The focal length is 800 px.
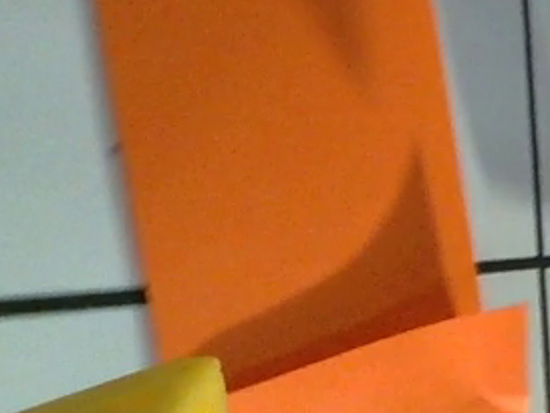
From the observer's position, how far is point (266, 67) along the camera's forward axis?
198 mm

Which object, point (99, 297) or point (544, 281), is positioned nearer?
point (99, 297)

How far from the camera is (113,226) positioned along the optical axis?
0.580 ft

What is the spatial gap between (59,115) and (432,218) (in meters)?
0.11

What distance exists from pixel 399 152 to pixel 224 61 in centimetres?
5.8

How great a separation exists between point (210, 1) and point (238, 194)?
0.05 metres

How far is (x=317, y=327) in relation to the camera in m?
0.20

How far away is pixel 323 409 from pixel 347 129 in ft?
0.23

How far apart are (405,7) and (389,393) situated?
10.6cm

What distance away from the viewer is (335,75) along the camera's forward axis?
209 millimetres

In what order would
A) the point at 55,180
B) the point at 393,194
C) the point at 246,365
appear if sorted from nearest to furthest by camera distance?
the point at 55,180
the point at 246,365
the point at 393,194

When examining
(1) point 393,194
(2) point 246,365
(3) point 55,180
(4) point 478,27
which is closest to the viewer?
(3) point 55,180

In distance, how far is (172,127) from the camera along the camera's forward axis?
184 millimetres

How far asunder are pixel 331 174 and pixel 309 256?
0.02 meters

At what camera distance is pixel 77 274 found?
0.17 metres

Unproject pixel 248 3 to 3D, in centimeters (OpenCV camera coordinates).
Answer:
(-0.6, -5.0, 19.6)

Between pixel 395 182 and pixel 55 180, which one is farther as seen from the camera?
pixel 395 182

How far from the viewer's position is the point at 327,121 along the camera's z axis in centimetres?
20.7

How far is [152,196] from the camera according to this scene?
181mm

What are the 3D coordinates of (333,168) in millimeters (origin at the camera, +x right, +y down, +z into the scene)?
(15, -10, 208)

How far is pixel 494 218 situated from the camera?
24.1 cm

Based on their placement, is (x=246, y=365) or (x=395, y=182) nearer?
(x=246, y=365)

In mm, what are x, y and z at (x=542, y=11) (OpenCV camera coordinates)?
(92, -67, 260)
